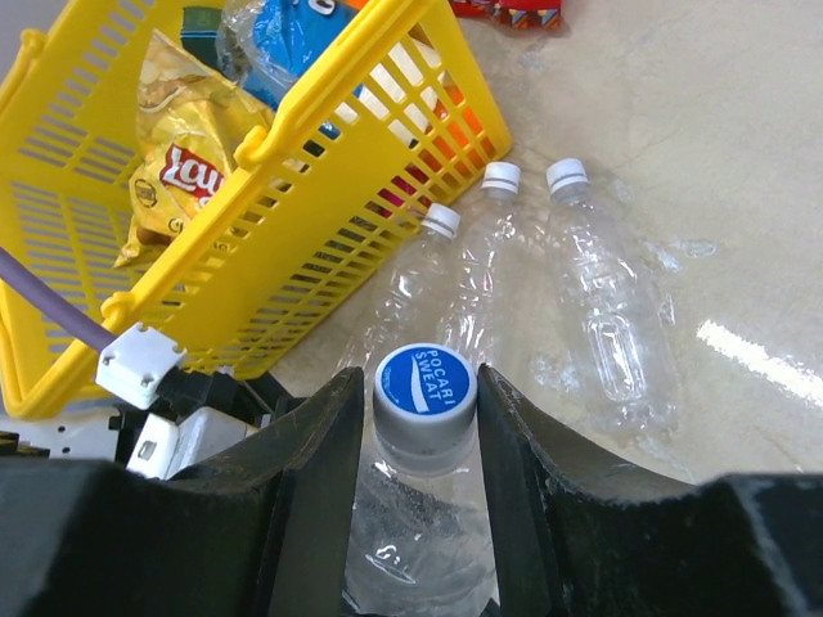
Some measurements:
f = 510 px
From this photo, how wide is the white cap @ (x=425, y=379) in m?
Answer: About 0.026 m
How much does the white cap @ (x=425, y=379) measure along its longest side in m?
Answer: About 0.037 m
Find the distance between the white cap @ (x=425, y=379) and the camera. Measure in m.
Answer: About 0.136 m
